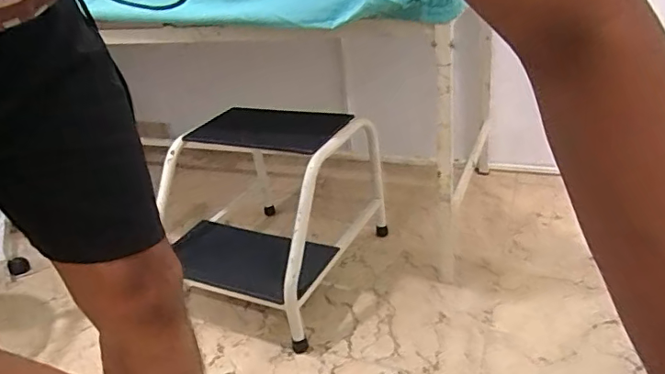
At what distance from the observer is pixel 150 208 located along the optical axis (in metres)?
0.555

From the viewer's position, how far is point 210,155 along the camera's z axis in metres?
1.983

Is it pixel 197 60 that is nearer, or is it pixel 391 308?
pixel 391 308

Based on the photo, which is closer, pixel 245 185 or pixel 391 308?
pixel 391 308

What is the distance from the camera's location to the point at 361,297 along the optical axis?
1191 millimetres

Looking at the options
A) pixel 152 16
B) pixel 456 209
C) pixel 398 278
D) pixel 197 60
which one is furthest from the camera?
pixel 197 60

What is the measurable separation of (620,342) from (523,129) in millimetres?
884

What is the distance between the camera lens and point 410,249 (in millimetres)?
1335

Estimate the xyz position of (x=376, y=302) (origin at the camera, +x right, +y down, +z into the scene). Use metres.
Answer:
(0.100, 0.263, 1.175)

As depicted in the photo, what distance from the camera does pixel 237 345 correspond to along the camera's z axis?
1.087m

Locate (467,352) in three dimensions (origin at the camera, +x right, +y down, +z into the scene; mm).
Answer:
(263, 324, 1007)

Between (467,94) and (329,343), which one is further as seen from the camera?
(467,94)

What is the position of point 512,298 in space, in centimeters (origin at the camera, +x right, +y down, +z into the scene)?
(39.9, 24.8, 114.4)

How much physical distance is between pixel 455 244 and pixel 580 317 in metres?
0.344

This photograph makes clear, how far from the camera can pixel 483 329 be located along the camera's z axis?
106.5cm

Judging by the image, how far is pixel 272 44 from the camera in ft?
5.691

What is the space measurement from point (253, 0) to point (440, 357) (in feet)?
2.619

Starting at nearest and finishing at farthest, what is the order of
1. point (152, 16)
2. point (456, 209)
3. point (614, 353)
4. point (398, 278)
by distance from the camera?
point (614, 353) → point (152, 16) → point (398, 278) → point (456, 209)

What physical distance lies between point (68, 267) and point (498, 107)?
61.59 inches

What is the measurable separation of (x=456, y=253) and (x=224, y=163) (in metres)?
1.043

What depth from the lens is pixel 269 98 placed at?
1.760 metres

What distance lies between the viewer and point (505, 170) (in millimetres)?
1702

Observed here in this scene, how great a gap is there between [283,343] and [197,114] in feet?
2.890
